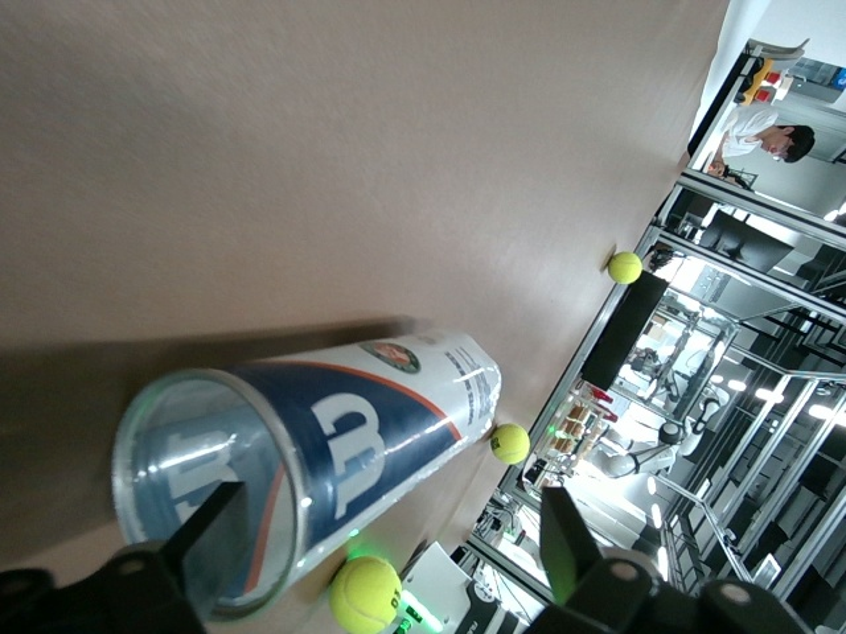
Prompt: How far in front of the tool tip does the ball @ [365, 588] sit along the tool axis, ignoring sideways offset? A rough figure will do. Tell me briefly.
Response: About 28 centimeters, forward only.

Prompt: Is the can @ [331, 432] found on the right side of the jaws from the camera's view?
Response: no

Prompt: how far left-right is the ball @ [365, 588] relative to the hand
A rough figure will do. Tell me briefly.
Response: 5 centimeters left, approximately.

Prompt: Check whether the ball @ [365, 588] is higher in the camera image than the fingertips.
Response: No.

